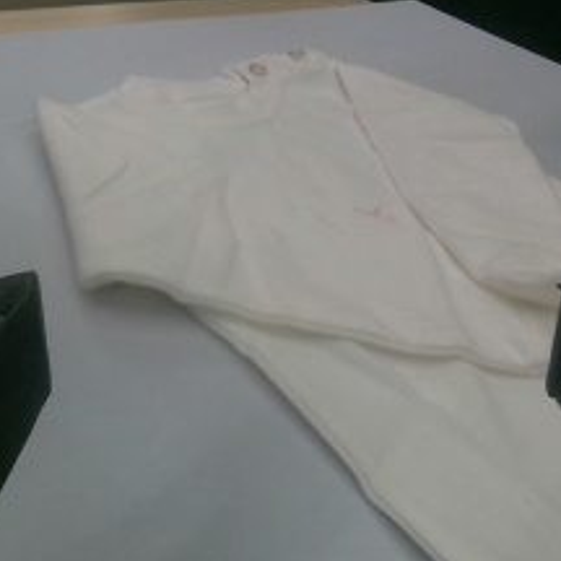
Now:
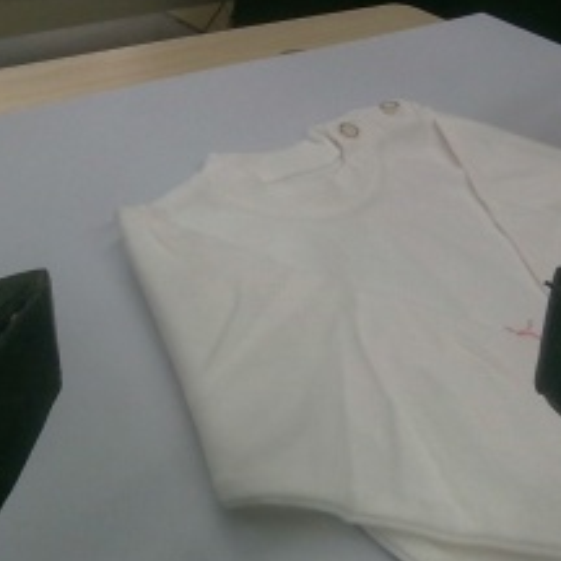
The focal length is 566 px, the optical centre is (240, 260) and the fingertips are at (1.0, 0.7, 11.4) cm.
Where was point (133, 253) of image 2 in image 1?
[44, 130]
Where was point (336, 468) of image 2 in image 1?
[175, 265]
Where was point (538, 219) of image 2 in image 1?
[407, 142]
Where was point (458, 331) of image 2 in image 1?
[312, 206]
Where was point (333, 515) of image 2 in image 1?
[165, 294]
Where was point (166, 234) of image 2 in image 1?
[74, 120]
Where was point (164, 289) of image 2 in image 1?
[64, 153]
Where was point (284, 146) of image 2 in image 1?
[198, 78]
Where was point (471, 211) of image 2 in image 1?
[350, 133]
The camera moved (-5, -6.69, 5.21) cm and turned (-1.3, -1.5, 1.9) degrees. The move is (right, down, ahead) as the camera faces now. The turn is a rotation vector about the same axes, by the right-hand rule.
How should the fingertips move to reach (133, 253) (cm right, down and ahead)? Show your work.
Same point in image 1: (44, 130)
Lens distortion: small
With the camera's turn undone = (44, 130) rotated by (1.3, 1.5, -1.9) degrees = (55, 124)
Parallax in y = 124 - 253 = -129 px
Pixels from centre = 124 - 260 = -136 px
Depth = (focal length * move down - pixels from centre * move ahead) / parallax = (566 * (-6.69) - (-136) * 5.21) / (-129) = (-3786.54 - (-708.56)) / (-129) = -3077.98 / (-129) = 23.9 cm
Right of the camera = (x - centre x) * depth / focal length = (133 - 240) * 23.9 / 566 = -4.5 cm
Down from the camera = (y - centre y) * depth / focal length = (253 - 260) * 23.9 / 566 = -0.3 cm
Offset = (right, down, depth) - fingertips = (-4.5, -0.3, 23.9) - (1.0, 0.7, 11.4) = (-5.5, -1.0, 12.5) cm
Is that point where the fingertips would close? no
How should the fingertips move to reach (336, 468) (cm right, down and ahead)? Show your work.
Same point in image 1: (175, 265)
Lens distortion: small
With the camera's turn undone = (175, 265) rotated by (1.3, 1.5, -1.9) degrees = (190, 254)
Parallax in y = 254 - 468 = -214 px
Pixels from centre = 254 - 260 = -6 px
Depth = (focal length * move down - pixels from centre * move ahead) / parallax = (566 * (-6.69) - (-6) * 5.21) / (-214) = (-3786.54 - (-31.26)) / (-214) = -3755.28 / (-214) = 17.5 cm
Right of the camera = (x - centre x) * depth / focal length = (336 - 240) * 17.5 / 566 = 3.0 cm
Down from the camera = (y - centre y) * depth / focal length = (468 - 260) * 17.5 / 566 = 6.4 cm
Offset = (right, down, depth) - fingertips = (3.0, 6.4, 17.5) - (1.0, 0.7, 11.4) = (2.0, 5.7, 6.1) cm
Is that point where the fingertips would close? no
